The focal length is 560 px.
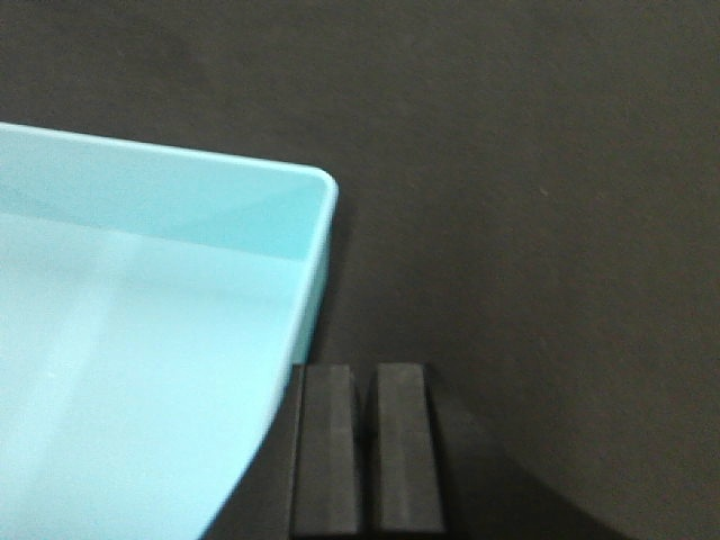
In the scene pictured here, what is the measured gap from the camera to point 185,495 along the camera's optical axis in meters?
0.308

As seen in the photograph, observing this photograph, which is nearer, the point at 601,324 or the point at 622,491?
the point at 622,491

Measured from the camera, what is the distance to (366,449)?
92 mm

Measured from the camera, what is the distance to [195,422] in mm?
325

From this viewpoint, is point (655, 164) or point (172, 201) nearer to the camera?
point (172, 201)

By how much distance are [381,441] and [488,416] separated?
253 millimetres

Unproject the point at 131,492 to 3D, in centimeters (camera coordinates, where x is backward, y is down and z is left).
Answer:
(-31.0, 13.3, 12.6)

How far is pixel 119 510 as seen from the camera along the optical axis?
305 mm

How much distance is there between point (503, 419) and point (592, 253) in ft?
0.410

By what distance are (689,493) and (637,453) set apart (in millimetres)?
31

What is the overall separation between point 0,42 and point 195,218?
0.288m

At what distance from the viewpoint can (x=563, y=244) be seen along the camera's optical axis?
1.214 ft

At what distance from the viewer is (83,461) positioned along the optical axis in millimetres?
318

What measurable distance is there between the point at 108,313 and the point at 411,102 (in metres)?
0.263

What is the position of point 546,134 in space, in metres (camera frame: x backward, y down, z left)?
(-0.409, -0.086, -0.136)

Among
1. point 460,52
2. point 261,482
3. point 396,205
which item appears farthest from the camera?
point 460,52

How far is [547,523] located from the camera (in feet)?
0.221

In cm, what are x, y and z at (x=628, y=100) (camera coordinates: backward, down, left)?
(-42.0, -11.3, -20.1)

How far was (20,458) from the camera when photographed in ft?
1.051

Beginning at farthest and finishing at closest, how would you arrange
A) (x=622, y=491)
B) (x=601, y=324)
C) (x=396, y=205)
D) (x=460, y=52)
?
(x=460, y=52) > (x=396, y=205) > (x=601, y=324) > (x=622, y=491)

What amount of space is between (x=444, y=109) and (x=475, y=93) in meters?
0.028

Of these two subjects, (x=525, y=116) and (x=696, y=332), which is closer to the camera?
(x=696, y=332)

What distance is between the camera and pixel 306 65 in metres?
0.451
